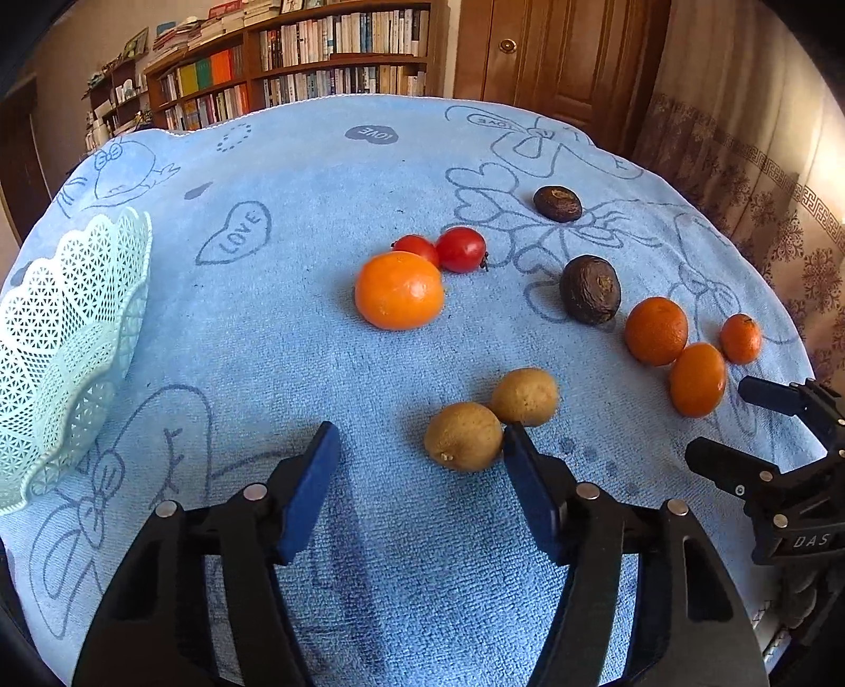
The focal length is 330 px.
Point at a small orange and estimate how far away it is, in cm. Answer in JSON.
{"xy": [397, 287], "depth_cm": 13.7}
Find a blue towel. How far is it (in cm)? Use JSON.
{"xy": [421, 581], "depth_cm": 8.8}
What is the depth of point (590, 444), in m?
0.125
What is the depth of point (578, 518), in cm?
6.6
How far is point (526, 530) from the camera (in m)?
0.100
